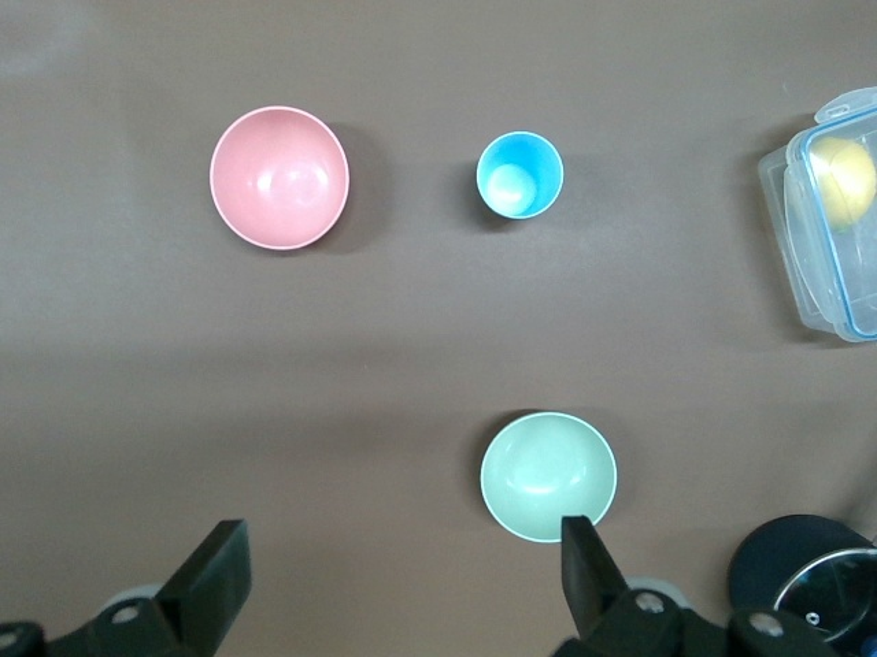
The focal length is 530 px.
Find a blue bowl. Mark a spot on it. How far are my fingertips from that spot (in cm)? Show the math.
Where the fingertips would meet: at (407, 523), depth: about 16.4 cm
Blue bowl: at (518, 177), depth: about 54.2 cm
Forward = object depth - fingertip depth = 54.2 - 16.4 = 37.8 cm
Right of the fingertips: about 8.9 cm
Down from the fingertips: about -21.7 cm
Straight-line distance = sqrt(forward^2 + right^2 + down^2) = sqrt(37.8^2 + 8.9^2 + (-21.7)^2) = 44.5 cm
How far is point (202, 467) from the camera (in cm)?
59.1
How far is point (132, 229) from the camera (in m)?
0.565
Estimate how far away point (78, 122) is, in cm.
55.5
